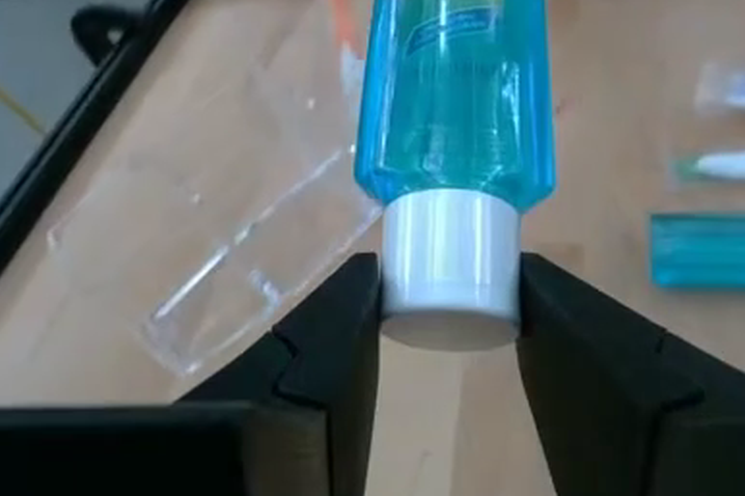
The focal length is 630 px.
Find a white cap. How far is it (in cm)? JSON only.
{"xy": [448, 226], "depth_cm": 9.4}
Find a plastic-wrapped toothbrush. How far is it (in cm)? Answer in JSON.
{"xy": [736, 89], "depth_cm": 31.5}
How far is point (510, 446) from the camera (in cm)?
23.9
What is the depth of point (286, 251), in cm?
33.6
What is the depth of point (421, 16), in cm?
11.4
